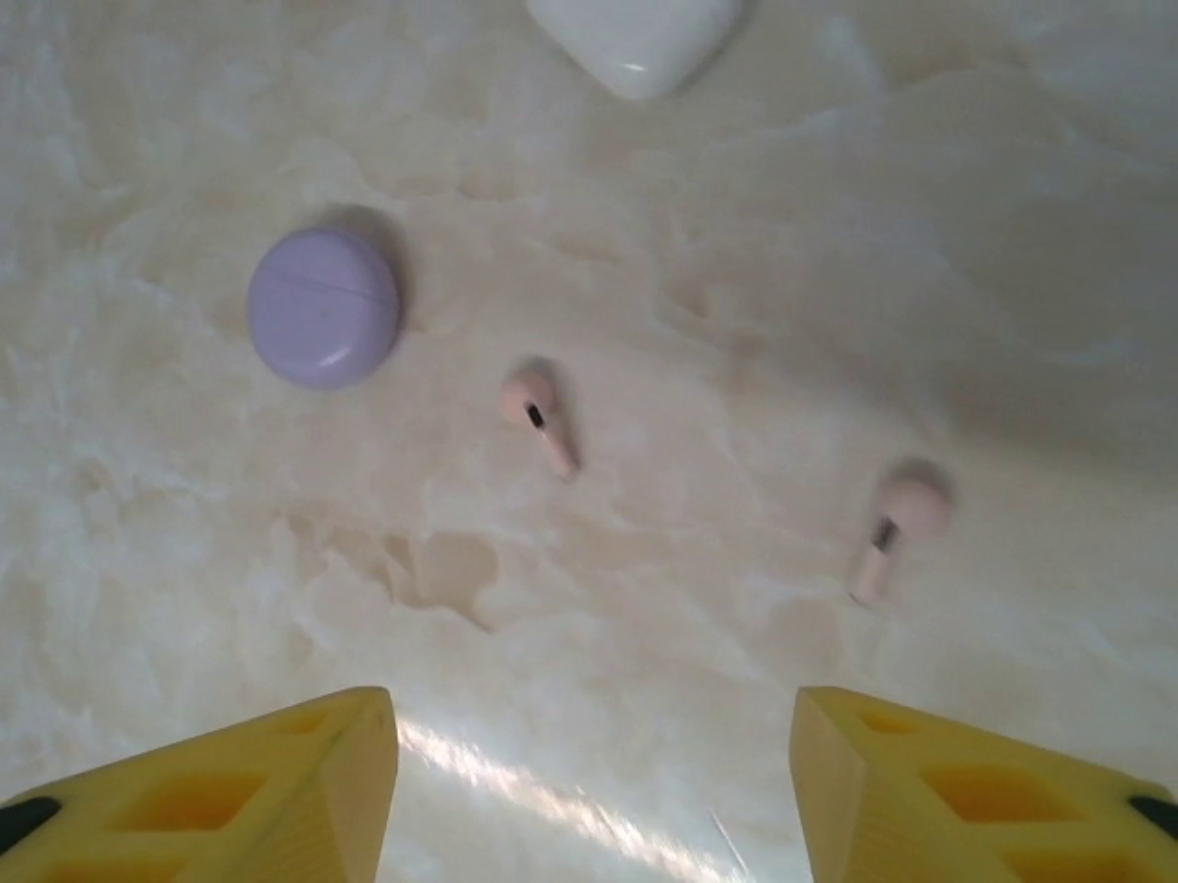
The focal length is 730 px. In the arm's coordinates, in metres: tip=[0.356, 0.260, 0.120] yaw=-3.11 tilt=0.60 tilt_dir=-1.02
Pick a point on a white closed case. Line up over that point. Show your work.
White closed case: at (639, 37)
Going straight down, the gripper lands at: (719, 604)
Offset right in the picture ≈ -0.014 m
Offset up in the picture ≈ 0.149 m
Picture right, in the arm's axes = (cos(yaw), sin(yaw)) = (cos(-3.11), sin(-3.11)) = (-1.000, -0.032)
Picture up, in the arm's axes = (-sin(yaw), cos(yaw)) = (0.032, -1.000)
Move = offset right · picture right + offset up · picture up = -0.014 · (-1.000, -0.032) + 0.149 · (0.032, -1.000) = (0.019, -0.149) m
Goal = tip + move = (0.356, 0.260) + (0.019, -0.149) = (0.375, 0.111) m
Distance to move = √(0.019² + (-0.149)²) = 0.150 m
Lined up to begin with (within 0.02 m)? 0.150 ≥ 0.02, so no
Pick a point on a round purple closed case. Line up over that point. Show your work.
Round purple closed case: at (326, 306)
Going straight down, the gripper lands at: (719, 604)
Offset right in the picture ≈ -0.110 m
Offset up in the picture ≈ 0.086 m
Picture right, in the arm's axes = (cos(yaw), sin(yaw)) = (cos(-3.11), sin(-3.11)) = (-1.000, -0.032)
Picture up, in the arm's axes = (-sin(yaw), cos(yaw)) = (0.032, -1.000)
Move = offset right · picture right + offset up · picture up = -0.110 · (-1.000, -0.032) + 0.086 · (0.032, -1.000) = (0.113, -0.082) m
Goal = tip + move = (0.356, 0.260) + (0.113, -0.082) = (0.469, 0.178) m
Distance to move = √(0.113² + (-0.082)²) = 0.140 m
Lined up to begin with (within 0.02 m)? 0.140 ≥ 0.02, so no
